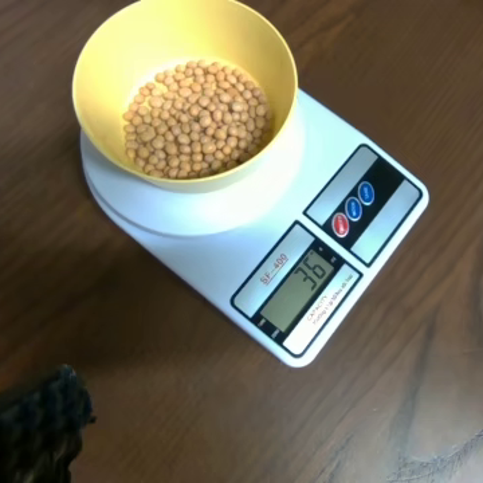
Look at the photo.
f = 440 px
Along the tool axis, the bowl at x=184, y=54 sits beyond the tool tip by 23.3 cm.
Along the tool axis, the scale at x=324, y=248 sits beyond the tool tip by 17.8 cm.
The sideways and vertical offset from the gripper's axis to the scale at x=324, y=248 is 1.9 cm to the right and 5.4 cm down.
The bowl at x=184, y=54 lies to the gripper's left.
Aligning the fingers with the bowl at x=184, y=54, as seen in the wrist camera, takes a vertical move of 5.8 cm up.
